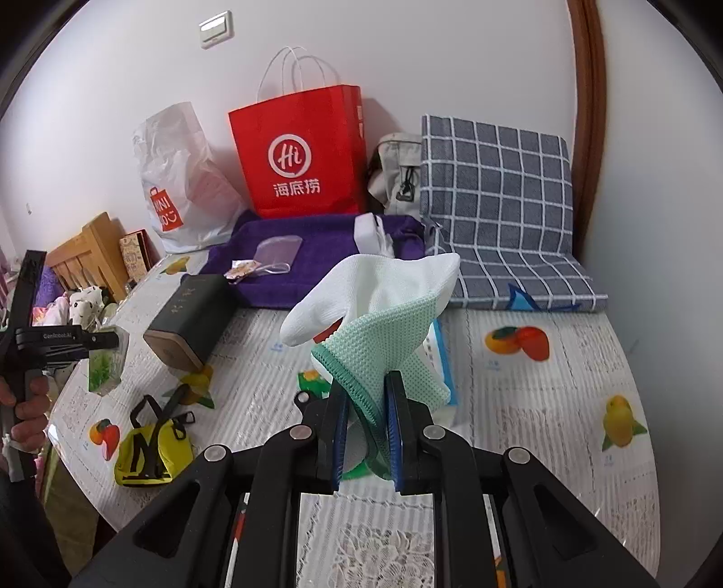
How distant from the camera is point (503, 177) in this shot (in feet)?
1.19

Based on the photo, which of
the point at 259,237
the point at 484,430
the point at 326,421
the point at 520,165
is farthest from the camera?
the point at 259,237

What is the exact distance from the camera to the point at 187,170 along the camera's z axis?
394 mm

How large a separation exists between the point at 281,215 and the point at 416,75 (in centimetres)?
40.3

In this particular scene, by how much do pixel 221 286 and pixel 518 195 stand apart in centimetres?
46.0

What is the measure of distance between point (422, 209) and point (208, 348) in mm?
354

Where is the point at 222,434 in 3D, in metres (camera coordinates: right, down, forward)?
(-0.147, 0.128, 0.234)

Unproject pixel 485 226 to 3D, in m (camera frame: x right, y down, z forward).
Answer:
(0.183, -0.126, 0.392)

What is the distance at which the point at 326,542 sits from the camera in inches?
6.29

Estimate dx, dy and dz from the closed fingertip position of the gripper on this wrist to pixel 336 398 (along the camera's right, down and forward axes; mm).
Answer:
(-11, -6, -38)

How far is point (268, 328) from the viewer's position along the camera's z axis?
0.34 meters

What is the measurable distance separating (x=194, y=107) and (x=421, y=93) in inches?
21.08

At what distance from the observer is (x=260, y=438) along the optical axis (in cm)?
23.1

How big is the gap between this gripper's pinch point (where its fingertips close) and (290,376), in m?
0.18

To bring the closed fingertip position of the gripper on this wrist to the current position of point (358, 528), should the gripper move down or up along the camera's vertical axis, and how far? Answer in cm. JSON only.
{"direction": "down", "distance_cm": 13.7}

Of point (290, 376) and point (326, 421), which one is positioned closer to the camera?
point (326, 421)

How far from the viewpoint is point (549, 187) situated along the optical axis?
0.36 meters

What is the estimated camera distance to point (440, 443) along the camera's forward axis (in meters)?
0.07

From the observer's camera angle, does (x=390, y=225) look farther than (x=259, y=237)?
No

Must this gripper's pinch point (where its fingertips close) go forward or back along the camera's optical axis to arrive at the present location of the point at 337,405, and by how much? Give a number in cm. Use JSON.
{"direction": "back", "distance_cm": 4.2}

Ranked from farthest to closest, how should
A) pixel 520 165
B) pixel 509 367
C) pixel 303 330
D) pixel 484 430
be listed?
pixel 520 165 → pixel 509 367 → pixel 484 430 → pixel 303 330

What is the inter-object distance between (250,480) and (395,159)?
1.610ft

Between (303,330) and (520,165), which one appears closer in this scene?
(303,330)

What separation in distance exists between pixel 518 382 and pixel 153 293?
2.039 ft

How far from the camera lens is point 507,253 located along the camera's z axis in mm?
395

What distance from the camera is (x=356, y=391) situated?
0.314 feet

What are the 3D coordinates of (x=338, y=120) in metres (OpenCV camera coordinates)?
(-0.048, -0.310, 0.386)
